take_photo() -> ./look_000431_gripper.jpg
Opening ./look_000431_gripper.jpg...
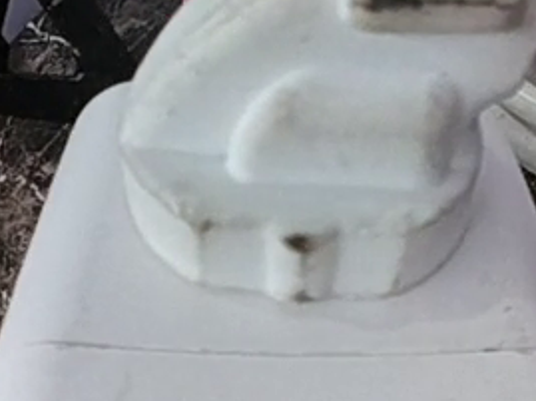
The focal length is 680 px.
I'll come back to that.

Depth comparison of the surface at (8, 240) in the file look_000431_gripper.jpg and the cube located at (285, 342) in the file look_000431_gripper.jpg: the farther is the surface at (8, 240) in the file look_000431_gripper.jpg.
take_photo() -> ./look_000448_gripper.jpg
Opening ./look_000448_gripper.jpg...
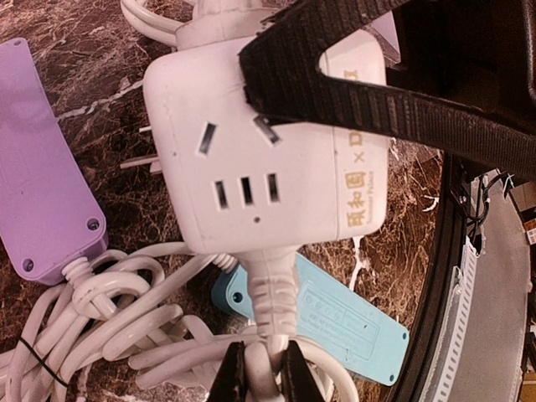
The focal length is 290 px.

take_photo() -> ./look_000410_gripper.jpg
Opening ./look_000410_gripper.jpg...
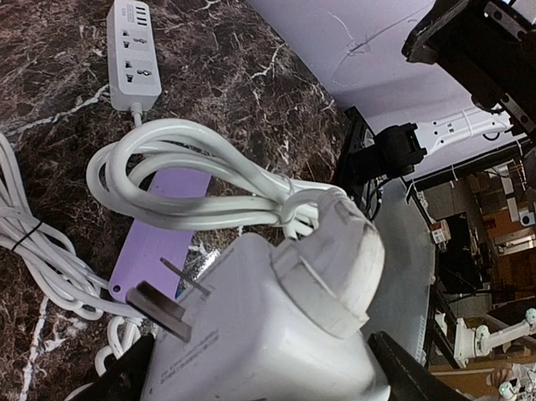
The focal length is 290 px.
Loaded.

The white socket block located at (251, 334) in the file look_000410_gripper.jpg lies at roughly 2.2 inches from the camera.
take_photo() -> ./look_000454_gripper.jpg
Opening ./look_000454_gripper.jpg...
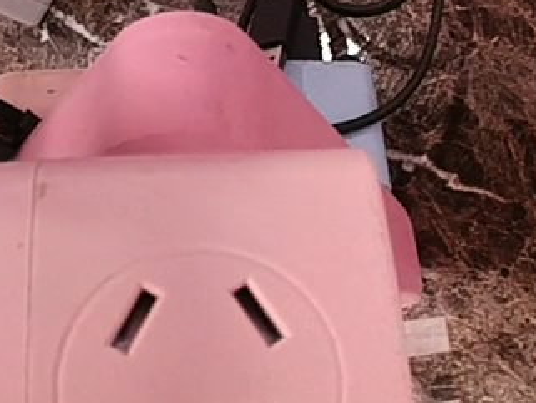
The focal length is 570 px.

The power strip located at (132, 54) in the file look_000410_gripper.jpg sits 10.4 inches from the camera.
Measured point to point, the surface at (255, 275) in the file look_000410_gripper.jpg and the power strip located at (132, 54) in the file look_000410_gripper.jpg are 11.7 inches apart.
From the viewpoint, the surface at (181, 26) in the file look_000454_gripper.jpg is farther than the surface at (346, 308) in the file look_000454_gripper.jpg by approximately 1.0 inches.
